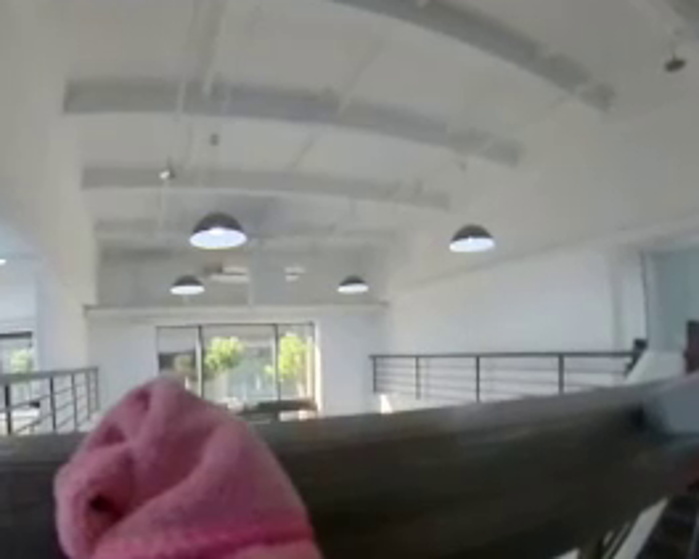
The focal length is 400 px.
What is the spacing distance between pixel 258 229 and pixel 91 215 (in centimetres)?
275.7

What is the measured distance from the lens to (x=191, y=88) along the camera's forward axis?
3663 millimetres

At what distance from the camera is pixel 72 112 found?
3093mm

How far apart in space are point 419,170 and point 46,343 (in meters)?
5.461

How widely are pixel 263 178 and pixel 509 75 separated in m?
3.138

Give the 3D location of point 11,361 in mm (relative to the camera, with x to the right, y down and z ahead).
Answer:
(-5577, 1148, 4917)

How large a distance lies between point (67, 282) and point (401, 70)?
4487 millimetres

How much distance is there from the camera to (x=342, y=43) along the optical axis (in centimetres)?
353.2

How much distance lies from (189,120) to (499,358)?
17.186ft

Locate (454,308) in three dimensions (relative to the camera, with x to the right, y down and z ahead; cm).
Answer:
(172.6, 44.5, 682.5)

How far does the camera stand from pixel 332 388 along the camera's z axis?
7.830m

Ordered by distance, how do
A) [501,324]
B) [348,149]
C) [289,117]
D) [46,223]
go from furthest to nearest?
[501,324], [348,149], [289,117], [46,223]

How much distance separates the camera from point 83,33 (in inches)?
102.07

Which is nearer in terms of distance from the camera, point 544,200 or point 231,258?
point 544,200

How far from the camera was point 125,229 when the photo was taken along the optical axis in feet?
18.870

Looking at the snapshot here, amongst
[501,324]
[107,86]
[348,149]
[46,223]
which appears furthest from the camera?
[501,324]

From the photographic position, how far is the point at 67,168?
3631mm

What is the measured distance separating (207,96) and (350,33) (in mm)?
1461

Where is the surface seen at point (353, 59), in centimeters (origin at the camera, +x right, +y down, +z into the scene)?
(12.9, -206.8, 377.1)

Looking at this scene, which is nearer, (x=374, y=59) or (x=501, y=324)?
(x=374, y=59)

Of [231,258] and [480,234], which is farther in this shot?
[231,258]

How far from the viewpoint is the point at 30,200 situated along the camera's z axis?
7.396 ft

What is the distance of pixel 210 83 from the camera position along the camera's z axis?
11.857ft
